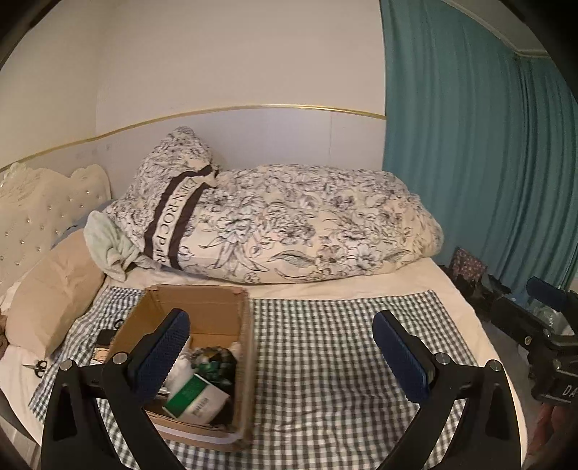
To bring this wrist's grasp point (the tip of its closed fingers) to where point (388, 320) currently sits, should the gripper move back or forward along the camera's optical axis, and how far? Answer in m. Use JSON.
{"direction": "back", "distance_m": 0.036}

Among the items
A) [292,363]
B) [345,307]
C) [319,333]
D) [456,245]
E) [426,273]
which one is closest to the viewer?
[292,363]

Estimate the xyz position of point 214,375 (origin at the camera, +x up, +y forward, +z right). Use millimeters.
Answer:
(-215, 320, -111)

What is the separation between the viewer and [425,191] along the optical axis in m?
1.28

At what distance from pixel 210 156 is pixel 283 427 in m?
1.07

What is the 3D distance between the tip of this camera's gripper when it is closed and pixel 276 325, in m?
0.42

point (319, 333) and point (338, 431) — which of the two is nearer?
point (338, 431)

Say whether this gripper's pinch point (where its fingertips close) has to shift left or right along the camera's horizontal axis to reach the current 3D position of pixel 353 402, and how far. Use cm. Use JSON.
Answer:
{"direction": "right", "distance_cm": 13.7}

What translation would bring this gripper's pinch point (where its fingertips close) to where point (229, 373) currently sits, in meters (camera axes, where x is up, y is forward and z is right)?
(-0.182, 0.205, -0.088)

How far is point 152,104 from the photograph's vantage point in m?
1.06

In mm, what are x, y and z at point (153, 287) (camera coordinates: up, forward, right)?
(-84, 410, -268)

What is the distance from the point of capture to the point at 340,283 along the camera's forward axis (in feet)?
2.16

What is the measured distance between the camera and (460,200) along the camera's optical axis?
4.174 ft

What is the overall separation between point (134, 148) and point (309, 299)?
4.969 feet

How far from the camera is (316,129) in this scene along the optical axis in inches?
44.27

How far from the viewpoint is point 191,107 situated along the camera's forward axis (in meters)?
1.09

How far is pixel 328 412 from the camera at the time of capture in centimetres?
31.7

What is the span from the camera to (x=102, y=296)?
55.0 centimetres

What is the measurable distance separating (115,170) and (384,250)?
1815mm

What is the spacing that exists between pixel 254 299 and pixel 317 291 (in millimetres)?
184

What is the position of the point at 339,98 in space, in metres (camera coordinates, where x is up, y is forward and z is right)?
(0.843, 1.023, 0.336)

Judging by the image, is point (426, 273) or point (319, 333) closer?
point (319, 333)

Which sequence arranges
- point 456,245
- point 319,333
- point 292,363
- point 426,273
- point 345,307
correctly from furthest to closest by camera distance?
1. point 456,245
2. point 426,273
3. point 345,307
4. point 319,333
5. point 292,363

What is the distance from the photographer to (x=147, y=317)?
1.275ft

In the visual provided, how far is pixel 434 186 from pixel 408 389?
1.65m

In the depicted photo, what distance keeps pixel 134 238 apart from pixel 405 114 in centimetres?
154.0

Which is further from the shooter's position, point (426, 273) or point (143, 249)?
point (426, 273)
